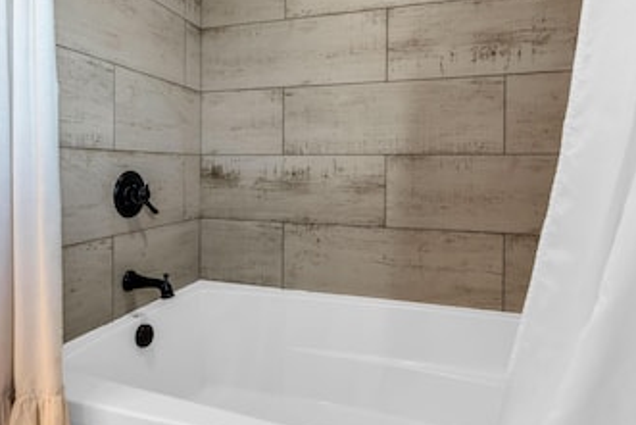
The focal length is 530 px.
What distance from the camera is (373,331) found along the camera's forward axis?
78.8 inches

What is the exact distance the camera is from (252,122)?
214 cm

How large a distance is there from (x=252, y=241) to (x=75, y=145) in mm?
869

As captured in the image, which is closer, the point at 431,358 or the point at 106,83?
the point at 106,83

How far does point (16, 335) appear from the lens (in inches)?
40.5

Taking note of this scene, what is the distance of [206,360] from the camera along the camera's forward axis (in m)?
2.02

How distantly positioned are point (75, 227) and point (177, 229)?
1.86 feet

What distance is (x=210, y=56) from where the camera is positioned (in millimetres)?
2170

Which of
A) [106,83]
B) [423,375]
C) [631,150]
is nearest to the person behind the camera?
[631,150]

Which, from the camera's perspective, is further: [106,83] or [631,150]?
[106,83]

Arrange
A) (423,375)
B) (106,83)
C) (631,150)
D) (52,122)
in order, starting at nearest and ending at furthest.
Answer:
(631,150) → (52,122) → (106,83) → (423,375)

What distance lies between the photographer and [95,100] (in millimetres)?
1553

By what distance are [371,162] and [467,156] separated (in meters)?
0.34

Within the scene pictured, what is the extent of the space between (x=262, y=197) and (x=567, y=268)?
147 cm

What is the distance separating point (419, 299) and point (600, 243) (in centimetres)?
124

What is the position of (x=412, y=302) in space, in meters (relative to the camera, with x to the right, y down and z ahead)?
(0.34, 0.33, 2.00)

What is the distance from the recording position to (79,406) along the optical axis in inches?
42.4

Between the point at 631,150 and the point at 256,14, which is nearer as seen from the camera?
the point at 631,150

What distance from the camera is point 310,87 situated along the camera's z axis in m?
2.05

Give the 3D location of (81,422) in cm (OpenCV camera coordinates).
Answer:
(-49, 43, 108)

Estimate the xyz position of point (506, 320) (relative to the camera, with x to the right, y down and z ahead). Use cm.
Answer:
(63, 36, 187)

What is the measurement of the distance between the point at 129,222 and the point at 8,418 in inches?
31.2

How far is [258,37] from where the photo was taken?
2.10 m
